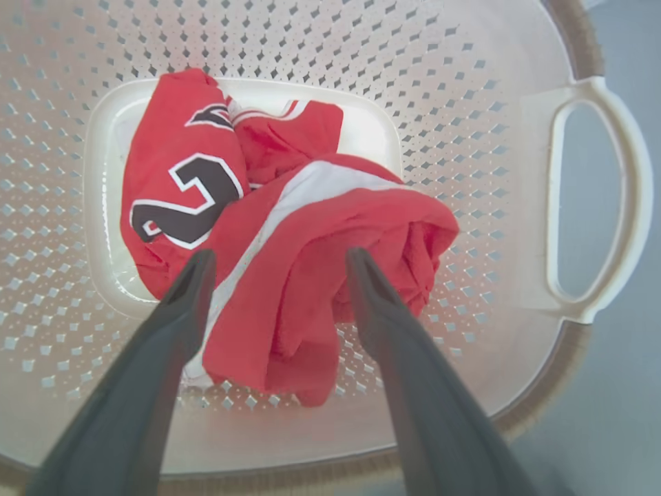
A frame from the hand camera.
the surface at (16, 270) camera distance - 15.3 cm
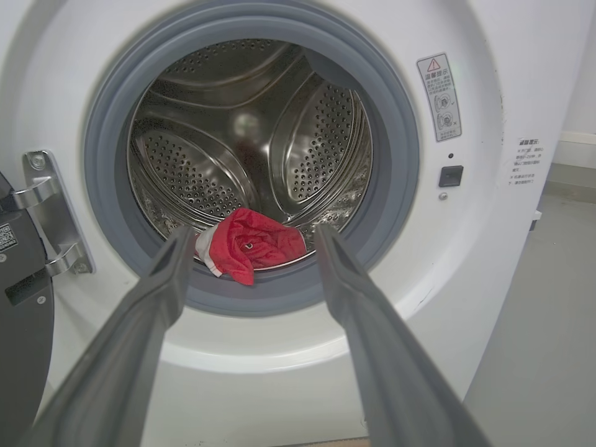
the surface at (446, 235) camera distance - 37.4 cm
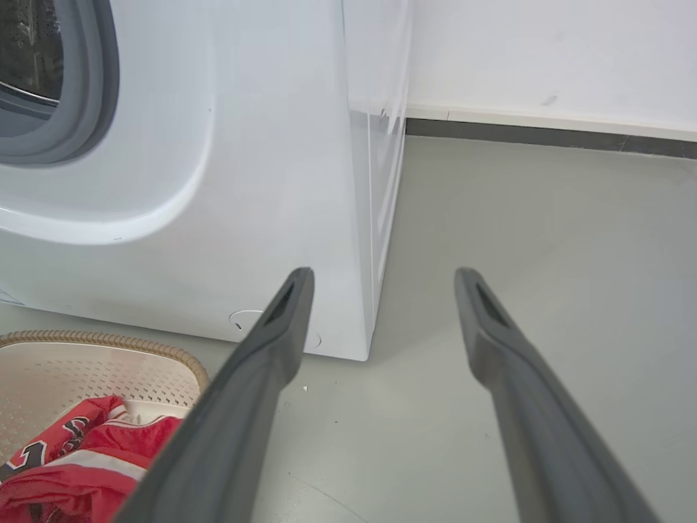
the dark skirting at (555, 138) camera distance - 77.5 cm
